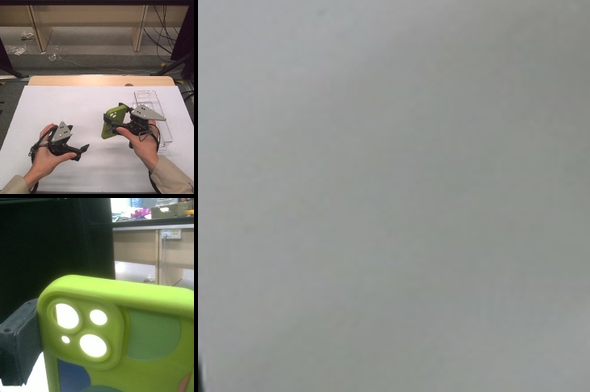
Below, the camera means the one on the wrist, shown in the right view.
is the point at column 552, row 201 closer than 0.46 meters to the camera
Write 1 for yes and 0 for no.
1
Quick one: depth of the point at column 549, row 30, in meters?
The point at column 549, row 30 lies at roughly 0.306 meters from the camera.
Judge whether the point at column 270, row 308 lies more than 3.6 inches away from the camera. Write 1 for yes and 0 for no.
1
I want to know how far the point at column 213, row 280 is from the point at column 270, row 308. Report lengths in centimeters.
The direct distance between the point at column 213, row 280 and the point at column 270, row 308 works out to 2.2 centimeters.
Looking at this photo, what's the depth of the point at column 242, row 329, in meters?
Measured from the camera, the point at column 242, row 329 is 0.221 meters away.
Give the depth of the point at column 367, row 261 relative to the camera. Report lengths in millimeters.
The range from the camera to the point at column 367, row 261 is 233 millimeters.
